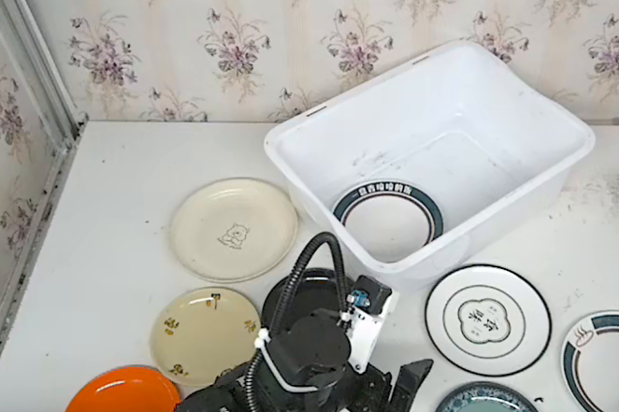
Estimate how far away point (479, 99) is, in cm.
114.7
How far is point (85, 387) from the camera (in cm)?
89.6
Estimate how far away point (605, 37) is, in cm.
118.5
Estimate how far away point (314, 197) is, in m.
0.945
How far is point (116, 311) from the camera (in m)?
0.983
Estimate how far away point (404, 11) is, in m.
1.139
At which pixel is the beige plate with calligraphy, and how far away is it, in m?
(190, 328), 0.965 m
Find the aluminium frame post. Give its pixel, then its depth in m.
(72, 119), 1.240 m
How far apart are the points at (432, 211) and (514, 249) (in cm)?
14.2
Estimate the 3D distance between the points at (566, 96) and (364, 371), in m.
0.767
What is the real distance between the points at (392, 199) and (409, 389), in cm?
46.5
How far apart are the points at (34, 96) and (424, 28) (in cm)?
67.5
